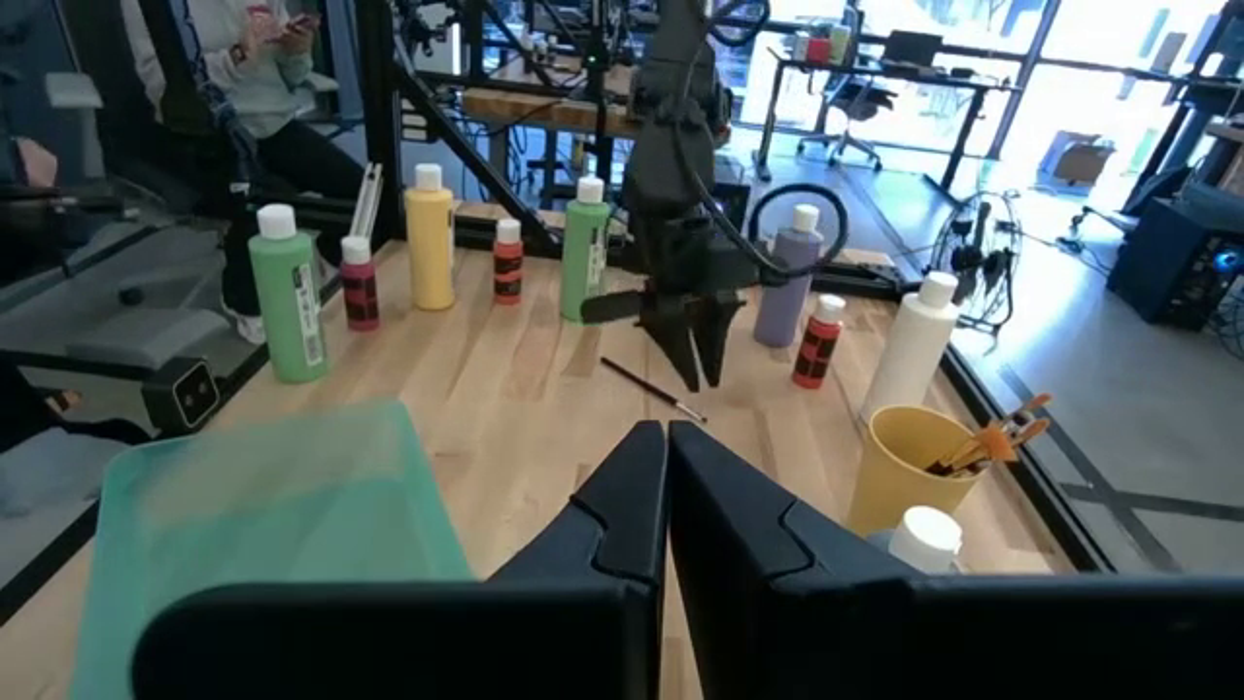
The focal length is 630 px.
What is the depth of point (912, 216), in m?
3.705
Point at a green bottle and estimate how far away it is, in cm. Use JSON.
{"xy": [282, 251], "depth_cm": 53.2}
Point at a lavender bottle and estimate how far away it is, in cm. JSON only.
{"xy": [797, 245], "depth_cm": 68.0}
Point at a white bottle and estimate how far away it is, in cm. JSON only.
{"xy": [926, 319], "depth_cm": 55.7}
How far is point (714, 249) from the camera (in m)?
0.493
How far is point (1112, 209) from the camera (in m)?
3.738
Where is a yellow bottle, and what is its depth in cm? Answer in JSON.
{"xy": [430, 201], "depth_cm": 66.4}
